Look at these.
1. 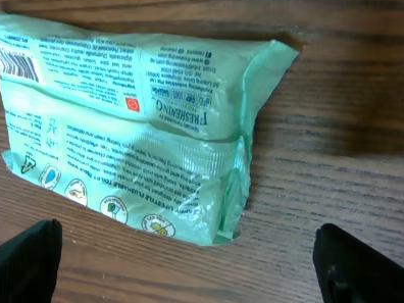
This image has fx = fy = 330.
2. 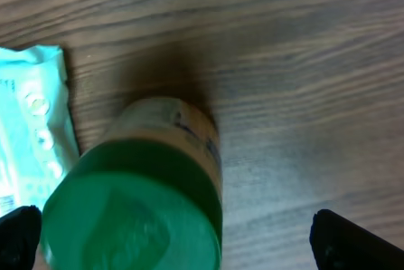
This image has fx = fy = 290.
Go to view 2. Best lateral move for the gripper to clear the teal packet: right.
